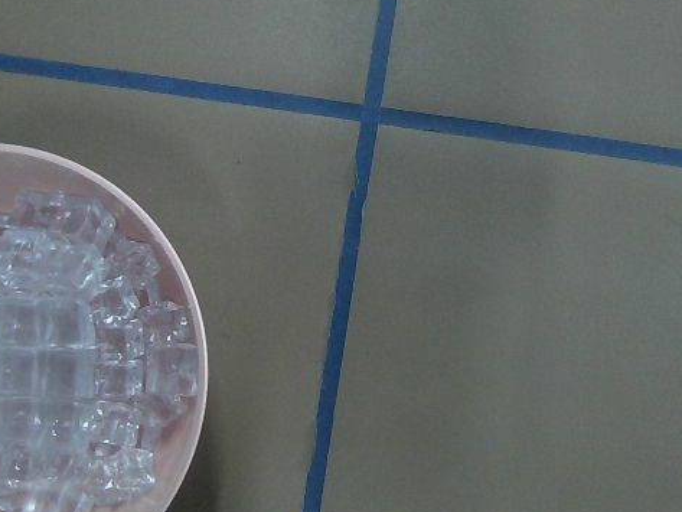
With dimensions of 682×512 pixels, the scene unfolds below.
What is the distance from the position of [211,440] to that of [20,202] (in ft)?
0.535

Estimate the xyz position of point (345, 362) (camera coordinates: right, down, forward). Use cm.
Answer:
(0.2, 6.1, 37.9)

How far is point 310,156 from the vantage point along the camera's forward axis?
39.0 cm

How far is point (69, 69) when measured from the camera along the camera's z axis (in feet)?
1.288

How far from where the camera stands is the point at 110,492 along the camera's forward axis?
0.323 meters

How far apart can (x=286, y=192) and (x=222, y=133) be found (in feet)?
0.167

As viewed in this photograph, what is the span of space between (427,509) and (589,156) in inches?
8.76

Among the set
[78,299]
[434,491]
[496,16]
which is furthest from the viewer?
[496,16]

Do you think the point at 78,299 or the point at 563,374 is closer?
the point at 78,299

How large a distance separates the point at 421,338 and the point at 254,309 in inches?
3.83

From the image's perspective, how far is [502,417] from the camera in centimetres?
37.8

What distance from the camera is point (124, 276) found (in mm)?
329

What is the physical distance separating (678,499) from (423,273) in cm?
19.1

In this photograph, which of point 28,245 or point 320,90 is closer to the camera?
point 28,245

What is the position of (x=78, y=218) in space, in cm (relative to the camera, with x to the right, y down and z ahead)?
(-12.9, -1.8, 32.6)

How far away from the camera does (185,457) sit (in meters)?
0.292

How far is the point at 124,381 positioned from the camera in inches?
12.91

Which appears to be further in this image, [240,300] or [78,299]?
[240,300]

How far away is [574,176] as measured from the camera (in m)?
0.390

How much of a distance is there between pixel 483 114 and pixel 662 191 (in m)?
0.112

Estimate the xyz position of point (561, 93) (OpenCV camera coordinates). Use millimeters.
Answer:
(128, -95, 394)

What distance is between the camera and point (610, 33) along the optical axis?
39.7 centimetres

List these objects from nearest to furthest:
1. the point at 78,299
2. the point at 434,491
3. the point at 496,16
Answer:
the point at 78,299 → the point at 434,491 → the point at 496,16
